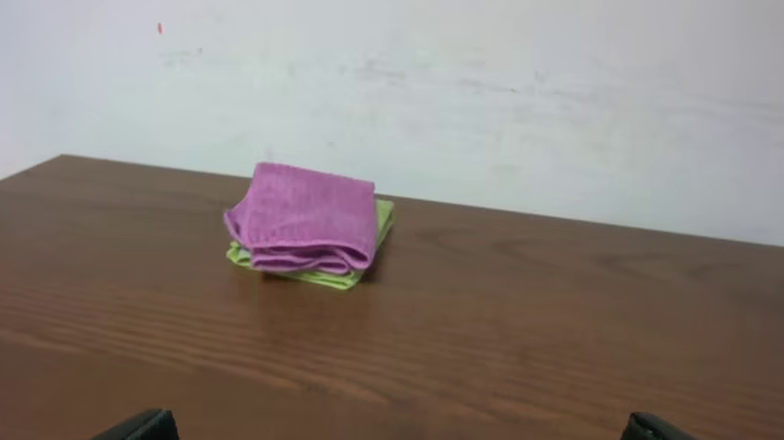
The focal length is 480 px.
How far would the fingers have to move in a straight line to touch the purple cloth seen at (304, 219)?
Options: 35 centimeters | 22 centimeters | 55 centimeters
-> 35 centimeters
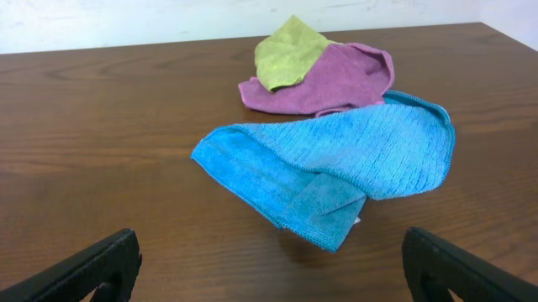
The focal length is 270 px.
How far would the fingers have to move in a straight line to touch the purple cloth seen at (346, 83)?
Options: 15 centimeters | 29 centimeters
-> 29 centimeters
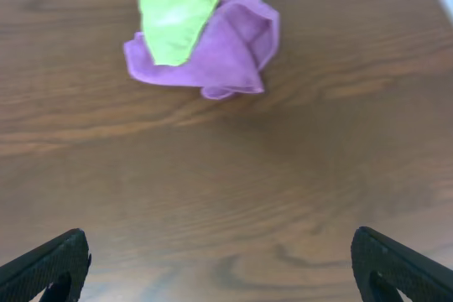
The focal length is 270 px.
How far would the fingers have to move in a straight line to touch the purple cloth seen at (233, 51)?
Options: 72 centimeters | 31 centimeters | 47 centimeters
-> 31 centimeters
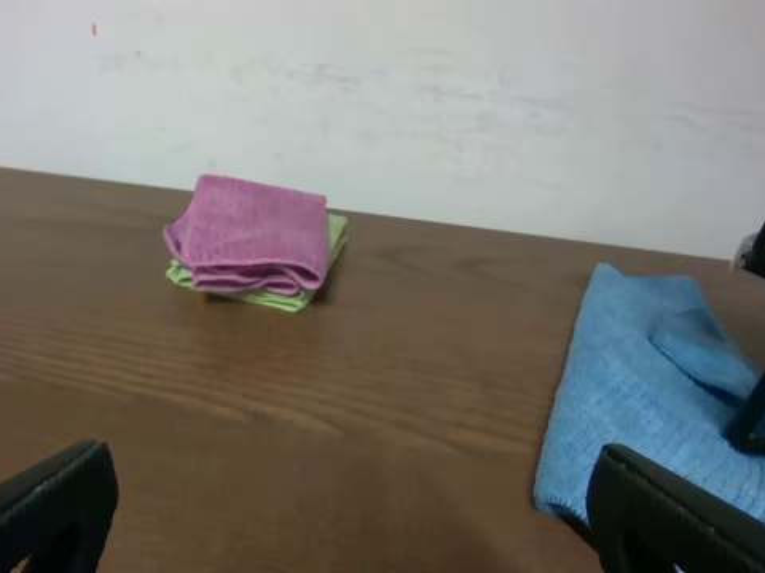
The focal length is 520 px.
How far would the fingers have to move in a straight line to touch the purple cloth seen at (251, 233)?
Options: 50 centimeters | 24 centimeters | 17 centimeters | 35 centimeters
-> 35 centimeters
